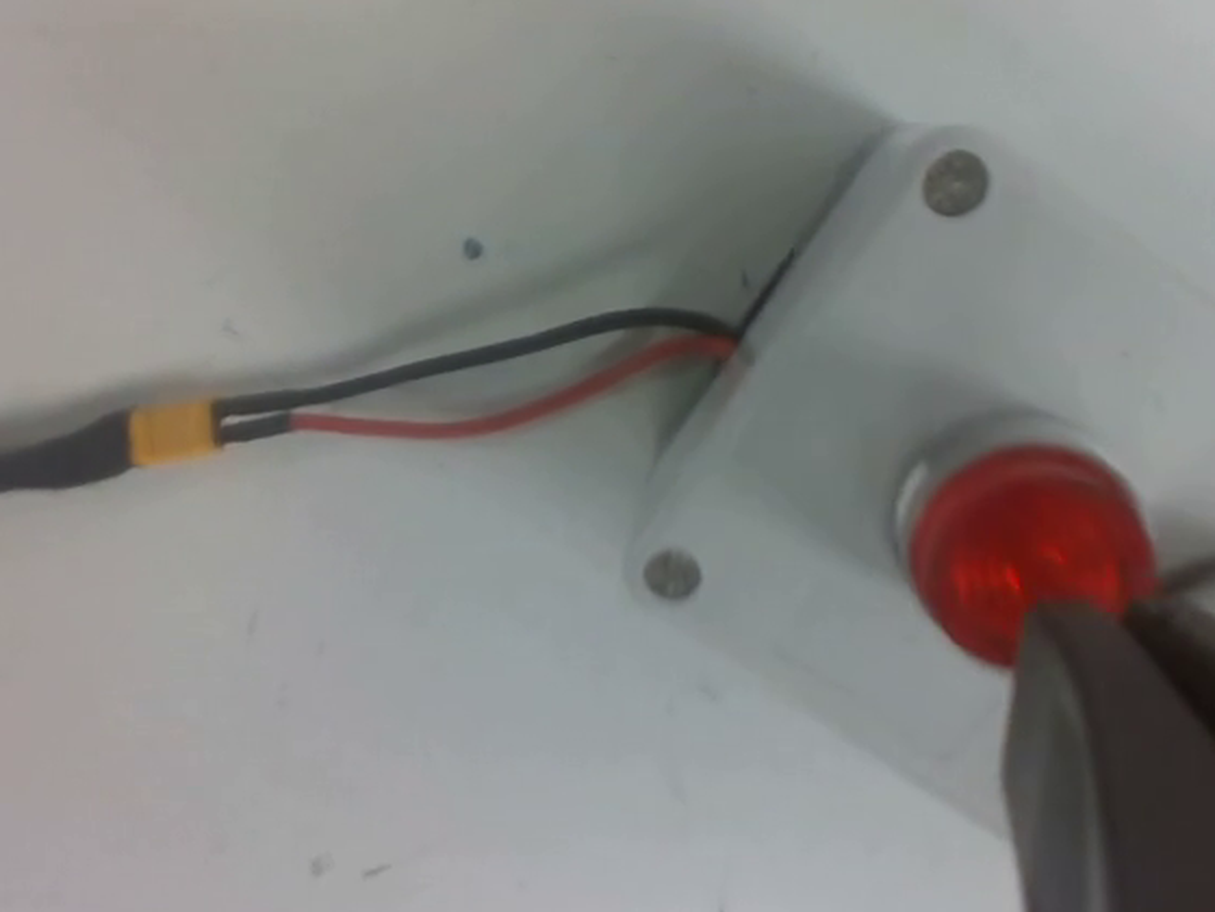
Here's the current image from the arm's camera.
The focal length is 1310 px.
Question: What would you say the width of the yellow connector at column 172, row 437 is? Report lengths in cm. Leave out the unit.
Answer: 1.1

